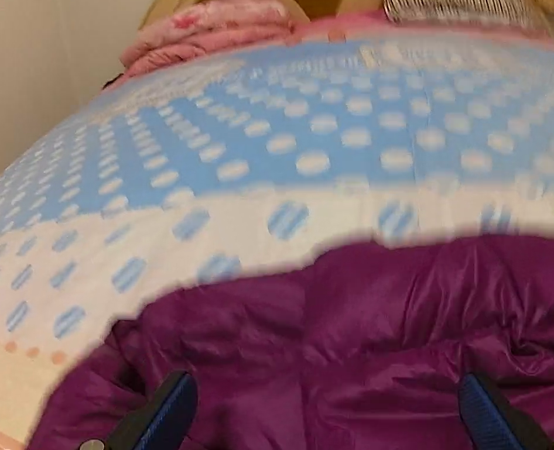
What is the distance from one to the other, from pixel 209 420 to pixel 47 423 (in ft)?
0.26

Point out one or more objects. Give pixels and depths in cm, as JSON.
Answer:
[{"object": "purple quilted puffer jacket", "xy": [382, 397], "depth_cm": 10.4}]

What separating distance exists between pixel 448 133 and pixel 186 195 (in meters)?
0.24

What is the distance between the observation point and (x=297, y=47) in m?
0.79

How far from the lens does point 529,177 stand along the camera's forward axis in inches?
9.23

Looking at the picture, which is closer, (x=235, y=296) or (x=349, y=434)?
(x=349, y=434)

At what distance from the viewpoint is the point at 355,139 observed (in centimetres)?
32.1

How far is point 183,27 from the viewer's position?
0.97 meters

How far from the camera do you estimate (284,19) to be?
0.99 m

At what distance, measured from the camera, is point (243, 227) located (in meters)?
0.24

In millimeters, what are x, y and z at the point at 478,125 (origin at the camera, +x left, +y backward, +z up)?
(-198, -315, 108)

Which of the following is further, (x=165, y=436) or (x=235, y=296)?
(x=235, y=296)

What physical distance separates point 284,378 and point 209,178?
22.1 centimetres

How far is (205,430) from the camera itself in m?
0.12

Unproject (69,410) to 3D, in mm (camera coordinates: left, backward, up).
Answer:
(94, -123, -75)

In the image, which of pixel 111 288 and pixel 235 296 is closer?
pixel 235 296

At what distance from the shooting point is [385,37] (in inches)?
30.39

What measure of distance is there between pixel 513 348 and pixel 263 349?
3.94 inches
